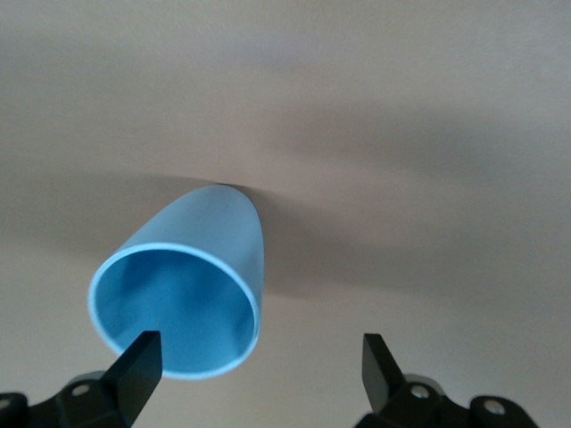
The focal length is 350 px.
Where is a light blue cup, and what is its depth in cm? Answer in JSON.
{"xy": [185, 278], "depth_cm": 22.3}
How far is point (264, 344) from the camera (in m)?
0.30
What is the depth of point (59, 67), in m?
0.21
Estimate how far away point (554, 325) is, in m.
0.29
